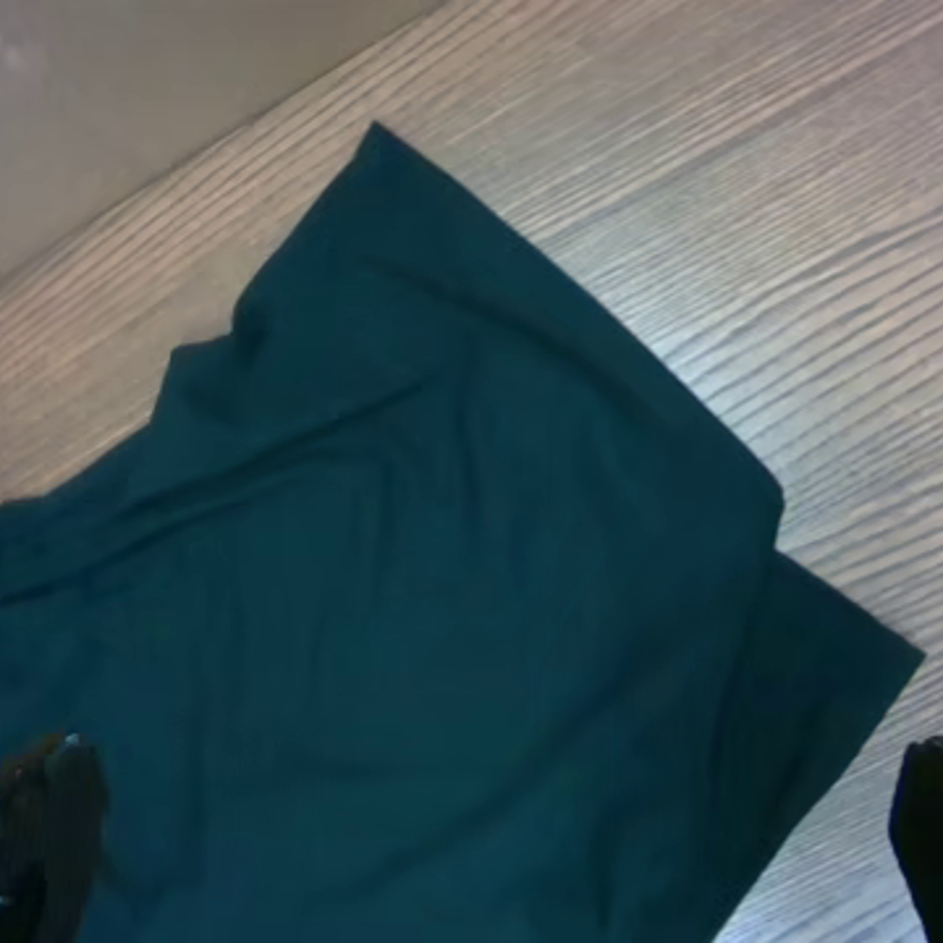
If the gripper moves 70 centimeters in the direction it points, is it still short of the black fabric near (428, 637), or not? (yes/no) No
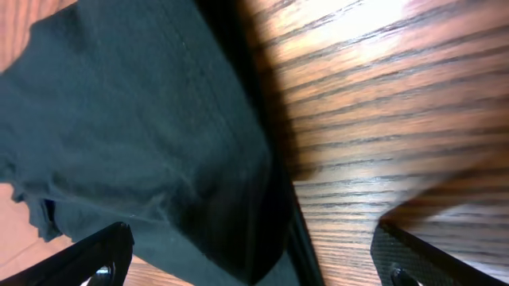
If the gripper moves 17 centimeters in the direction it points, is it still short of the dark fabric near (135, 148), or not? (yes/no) No
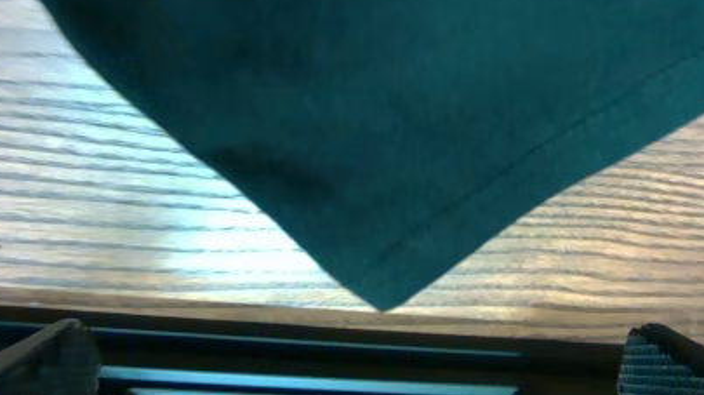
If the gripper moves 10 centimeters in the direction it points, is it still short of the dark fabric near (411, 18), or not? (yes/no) No
